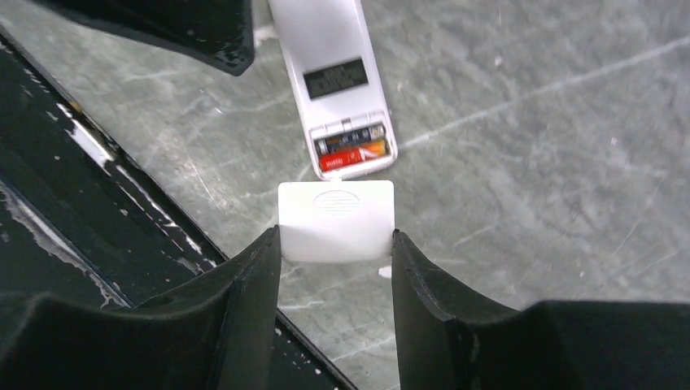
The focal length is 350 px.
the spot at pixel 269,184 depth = 23.6 cm
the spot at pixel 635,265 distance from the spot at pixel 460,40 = 20.4 cm
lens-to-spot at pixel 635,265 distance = 25.2 cm
